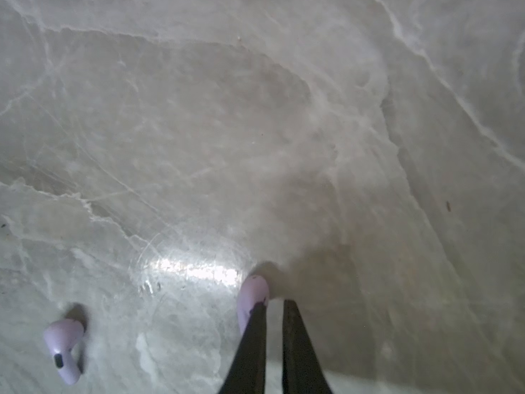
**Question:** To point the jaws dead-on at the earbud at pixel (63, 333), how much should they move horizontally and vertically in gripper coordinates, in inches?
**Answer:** 3.9 in left, then 1.0 in down

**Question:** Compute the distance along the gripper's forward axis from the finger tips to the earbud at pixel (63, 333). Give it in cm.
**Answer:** 0.8 cm

